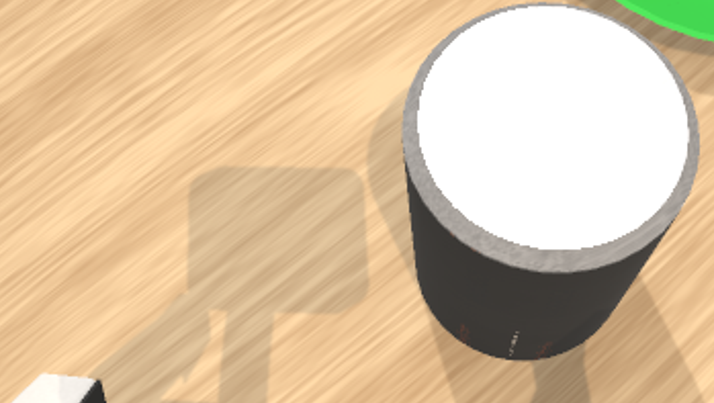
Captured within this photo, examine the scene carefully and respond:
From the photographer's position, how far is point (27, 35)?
36.5 centimetres

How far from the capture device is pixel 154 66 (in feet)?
1.159

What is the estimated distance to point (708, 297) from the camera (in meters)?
0.297

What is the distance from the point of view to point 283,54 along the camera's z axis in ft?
1.148

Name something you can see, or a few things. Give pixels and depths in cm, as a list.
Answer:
- can (541,172): 20.3 cm
